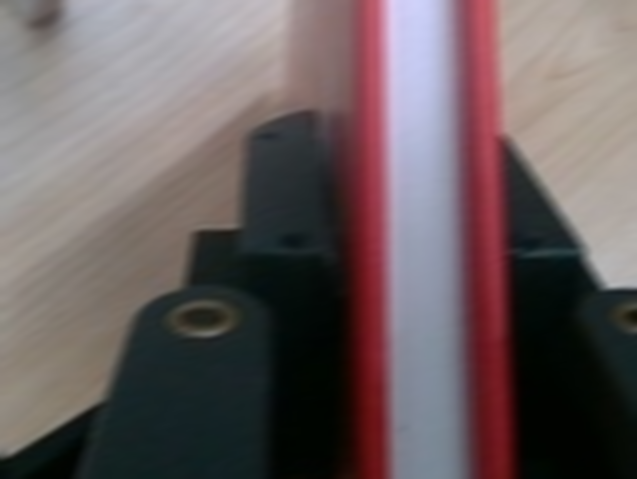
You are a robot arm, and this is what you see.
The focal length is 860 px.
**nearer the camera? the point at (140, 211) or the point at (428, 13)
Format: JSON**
{"result": "point at (428, 13)"}

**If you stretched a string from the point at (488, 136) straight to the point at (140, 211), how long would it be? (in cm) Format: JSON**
{"result_cm": 25}

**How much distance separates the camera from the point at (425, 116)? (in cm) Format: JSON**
{"result_cm": 8}

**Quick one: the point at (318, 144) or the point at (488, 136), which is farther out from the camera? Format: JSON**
{"result": "point at (318, 144)"}

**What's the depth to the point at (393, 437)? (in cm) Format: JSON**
{"result_cm": 7}

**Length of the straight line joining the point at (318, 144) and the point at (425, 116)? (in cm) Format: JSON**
{"result_cm": 4}

